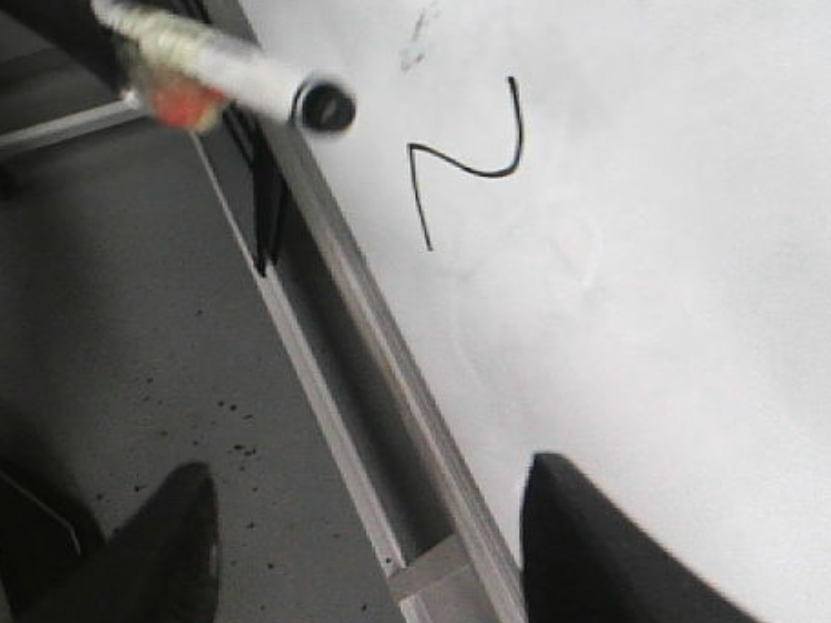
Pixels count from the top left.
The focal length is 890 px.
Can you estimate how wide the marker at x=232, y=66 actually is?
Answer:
1.3 centimeters.
